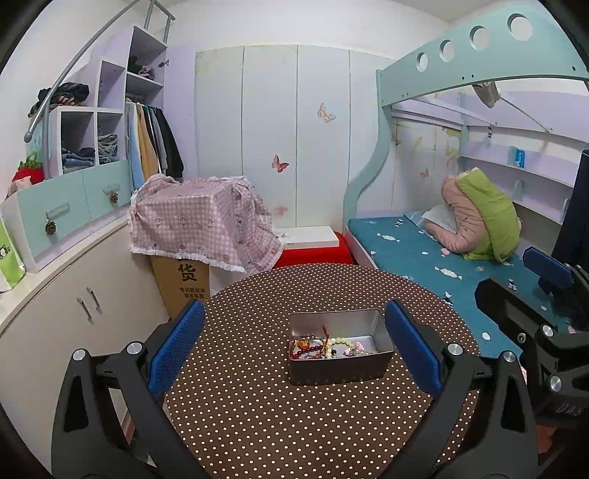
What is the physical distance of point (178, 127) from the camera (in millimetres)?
1320

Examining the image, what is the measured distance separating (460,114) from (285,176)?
170.4cm

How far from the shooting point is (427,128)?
1491 millimetres

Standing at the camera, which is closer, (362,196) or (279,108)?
(279,108)

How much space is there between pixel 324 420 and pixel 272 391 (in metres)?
0.086

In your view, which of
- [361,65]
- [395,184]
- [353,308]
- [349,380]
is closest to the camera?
[349,380]

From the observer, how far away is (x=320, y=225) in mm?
1779

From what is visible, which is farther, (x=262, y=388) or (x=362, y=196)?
(x=362, y=196)

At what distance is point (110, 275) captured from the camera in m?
0.717

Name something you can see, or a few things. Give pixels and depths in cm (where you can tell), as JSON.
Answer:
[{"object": "dark red bead bracelet", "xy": [307, 350]}, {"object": "pale bead bracelet", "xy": [340, 344]}, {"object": "silver metal tin", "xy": [338, 364], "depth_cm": 25.3}]

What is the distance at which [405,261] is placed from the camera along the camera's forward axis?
1.142 metres

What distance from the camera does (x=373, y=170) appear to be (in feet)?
5.286

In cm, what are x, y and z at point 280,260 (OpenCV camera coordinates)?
(-8.9, 15.2, 147.3)

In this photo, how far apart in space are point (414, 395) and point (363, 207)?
161.1 cm

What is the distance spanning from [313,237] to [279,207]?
35.9 centimetres

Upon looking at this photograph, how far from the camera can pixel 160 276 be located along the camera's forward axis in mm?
1071

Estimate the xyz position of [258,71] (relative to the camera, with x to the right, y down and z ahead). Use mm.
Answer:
(-257, -1191, 1293)

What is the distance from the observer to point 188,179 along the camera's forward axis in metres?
1.464
